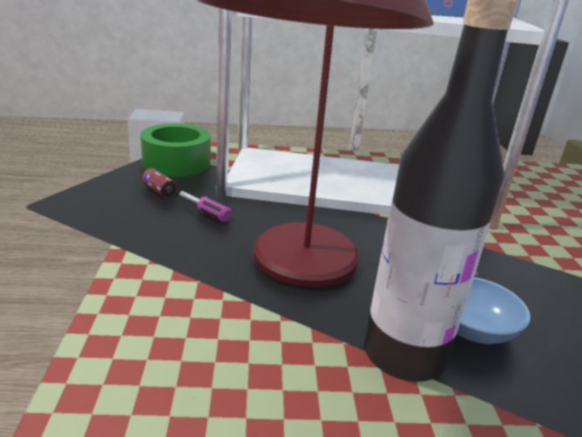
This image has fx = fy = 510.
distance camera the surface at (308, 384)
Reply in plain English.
Close to 42.4 centimeters.
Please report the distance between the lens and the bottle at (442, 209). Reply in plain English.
The camera is 36.0 centimeters from the bottle at (442, 209).
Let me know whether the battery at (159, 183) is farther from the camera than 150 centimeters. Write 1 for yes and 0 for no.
0
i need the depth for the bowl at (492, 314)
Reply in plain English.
51.9 centimeters.
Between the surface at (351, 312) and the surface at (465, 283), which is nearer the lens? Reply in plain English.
Pretty sure it's the surface at (465, 283).
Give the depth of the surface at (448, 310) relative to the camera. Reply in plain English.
I'd estimate 40.3 centimeters.
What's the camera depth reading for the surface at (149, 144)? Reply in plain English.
About 75.3 centimeters from the camera.
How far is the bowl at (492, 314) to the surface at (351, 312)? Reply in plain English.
It's about 14.5 centimeters.
